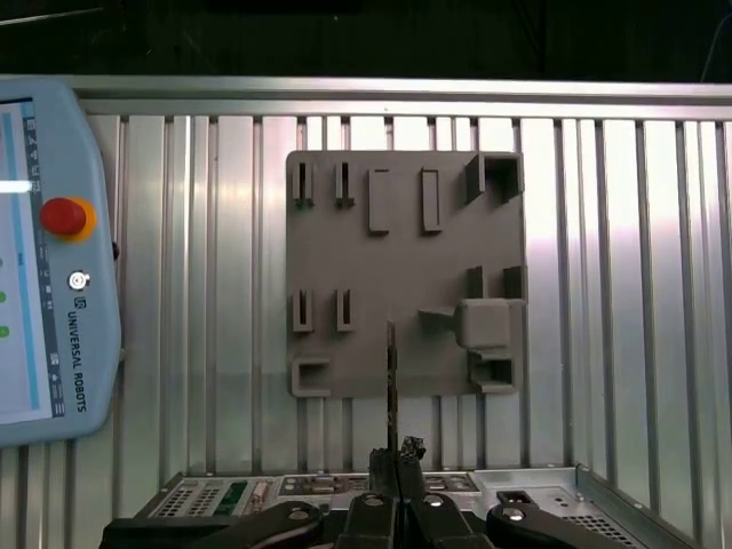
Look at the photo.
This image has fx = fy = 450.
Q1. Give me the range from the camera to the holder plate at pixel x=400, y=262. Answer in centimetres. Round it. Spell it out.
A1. forty centimetres

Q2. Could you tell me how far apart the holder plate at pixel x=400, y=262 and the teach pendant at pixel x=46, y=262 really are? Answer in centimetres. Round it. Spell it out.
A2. twenty-nine centimetres

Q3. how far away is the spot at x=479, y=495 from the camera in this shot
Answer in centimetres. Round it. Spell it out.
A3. thirty-four centimetres

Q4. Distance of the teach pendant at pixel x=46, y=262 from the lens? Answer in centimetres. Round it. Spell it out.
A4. thirty-six centimetres

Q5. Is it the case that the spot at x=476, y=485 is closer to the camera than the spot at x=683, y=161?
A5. yes

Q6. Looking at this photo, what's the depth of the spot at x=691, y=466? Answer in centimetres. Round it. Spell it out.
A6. forty-one centimetres

